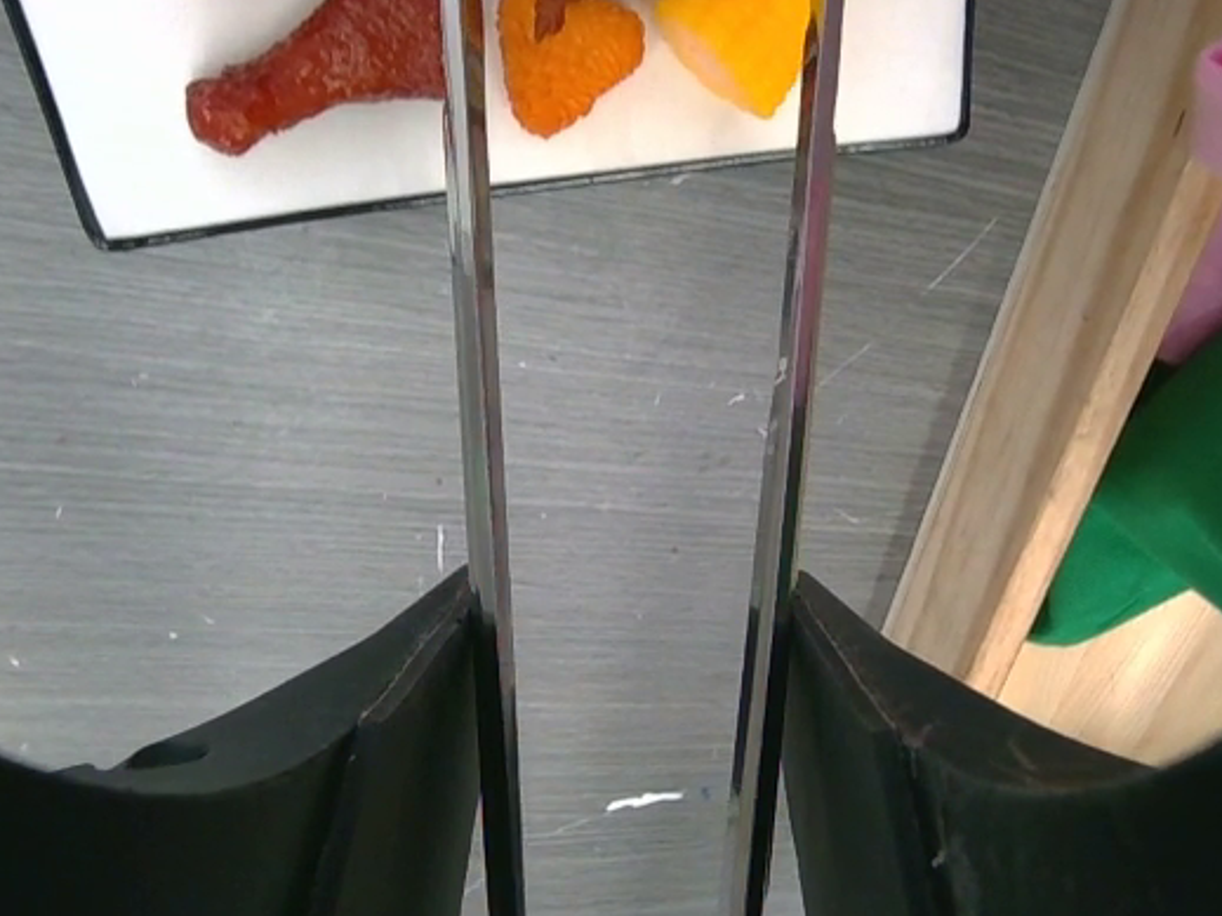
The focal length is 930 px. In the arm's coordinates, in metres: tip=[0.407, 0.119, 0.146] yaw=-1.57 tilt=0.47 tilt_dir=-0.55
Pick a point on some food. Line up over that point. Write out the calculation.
Food: pixel (568, 52)
Where the gripper would land: (520, 332)
Offset right in the picture ≈ 0.011 m
Offset up in the picture ≈ 0.074 m
Picture right, in the arm's axes = (cos(yaw), sin(yaw)) = (cos(-1.57), sin(-1.57)) = (0.001, -1.000)
Picture up, in the arm's axes = (-sin(yaw), cos(yaw)) = (1.000, 0.001)
Move = offset right × picture right + offset up × picture up = 0.011 × (0.001, -1.000) + 0.074 × (1.000, 0.001) = (0.074, -0.011) m
New position = tip + move = (0.407, 0.119) + (0.074, -0.011) = (0.481, 0.108) m
Length of the move = √(0.074² + (-0.011)²) = 0.075 m
Lined up before moving (within 0.02 m)? 0.075 ≥ 0.02, so no
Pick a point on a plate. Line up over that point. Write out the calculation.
Plate: pixel (328, 158)
Where the gripper would land: (520, 332)
Offset right in the picture ≈ -0.043 m
Offset up in the picture ≈ 0.052 m
Picture right, in the arm's axes = (cos(yaw), sin(yaw)) = (cos(-1.57), sin(-1.57)) = (0.001, -1.000)
Picture up, in the arm's axes = (-sin(yaw), cos(yaw)) = (1.000, 0.001)
Move = offset right × picture right + offset up × picture up = -0.043 × (0.001, -1.000) + 0.052 × (1.000, 0.001) = (0.052, 0.043) m
New position = tip + move = (0.407, 0.119) + (0.052, 0.043) = (0.459, 0.162) m
Length of the move = √(0.052² + 0.043²) = 0.067 m
Lined up before moving (within 0.02 m)? 0.067 ≥ 0.02, so no
